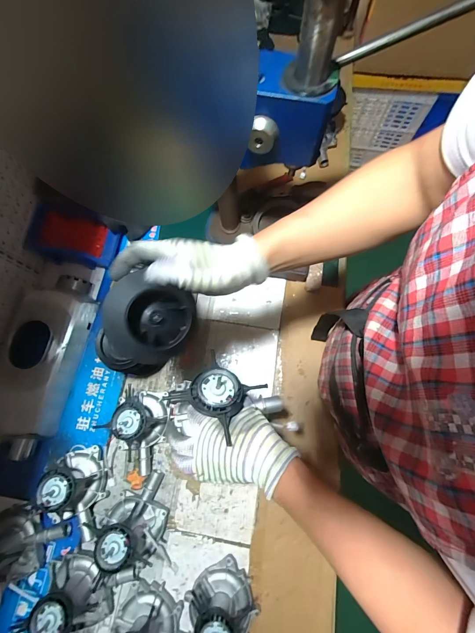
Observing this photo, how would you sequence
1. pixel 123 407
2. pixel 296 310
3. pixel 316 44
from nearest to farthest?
pixel 316 44, pixel 123 407, pixel 296 310

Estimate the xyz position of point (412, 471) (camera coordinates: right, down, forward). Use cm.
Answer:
(11.4, 10.1, 18.4)

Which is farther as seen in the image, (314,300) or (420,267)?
(314,300)

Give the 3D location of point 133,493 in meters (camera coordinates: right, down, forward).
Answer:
(-0.206, 0.351, 0.557)

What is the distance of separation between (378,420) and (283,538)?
0.459 metres

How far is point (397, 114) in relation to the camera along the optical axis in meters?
1.058

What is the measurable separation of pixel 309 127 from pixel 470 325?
0.312 meters

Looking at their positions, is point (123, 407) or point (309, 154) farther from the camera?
point (123, 407)

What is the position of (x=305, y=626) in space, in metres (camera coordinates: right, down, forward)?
(0.122, 0.560, 0.509)

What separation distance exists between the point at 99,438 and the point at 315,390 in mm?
466

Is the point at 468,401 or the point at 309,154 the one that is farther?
the point at 309,154

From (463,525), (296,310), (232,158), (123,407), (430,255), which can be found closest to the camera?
(463,525)

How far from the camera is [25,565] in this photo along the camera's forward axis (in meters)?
0.512

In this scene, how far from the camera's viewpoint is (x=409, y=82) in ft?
3.005

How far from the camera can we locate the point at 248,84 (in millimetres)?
790

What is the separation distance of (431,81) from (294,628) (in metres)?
1.481

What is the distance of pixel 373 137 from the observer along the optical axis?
1171 mm

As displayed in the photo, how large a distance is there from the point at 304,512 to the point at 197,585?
0.367 meters

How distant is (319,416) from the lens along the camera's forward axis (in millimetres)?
587

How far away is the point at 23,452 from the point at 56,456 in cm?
6.0

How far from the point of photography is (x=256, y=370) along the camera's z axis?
618 mm

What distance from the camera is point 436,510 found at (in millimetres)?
168

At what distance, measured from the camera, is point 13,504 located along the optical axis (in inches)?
21.81
